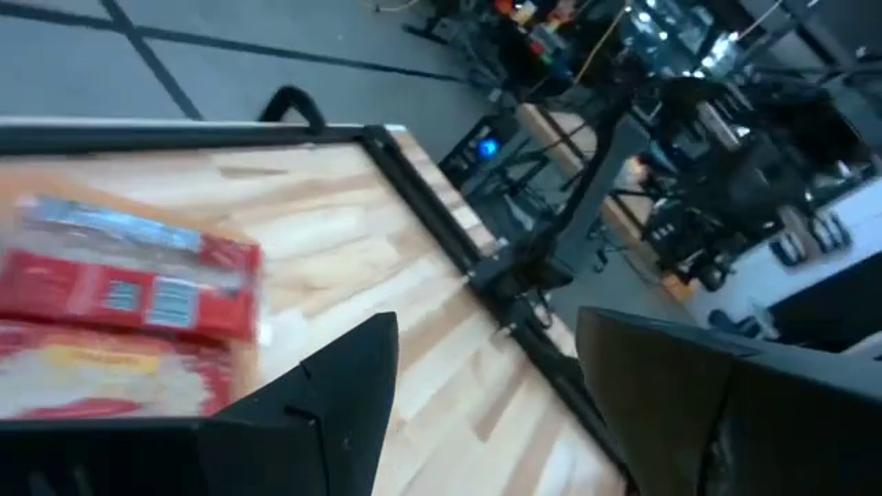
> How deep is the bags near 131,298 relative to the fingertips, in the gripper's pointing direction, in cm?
20.5 cm in the pointing direction.
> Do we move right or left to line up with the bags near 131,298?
Left, no doubt.
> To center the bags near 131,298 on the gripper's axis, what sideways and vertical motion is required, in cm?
Move 24.8 cm to the left and 9.1 cm down.
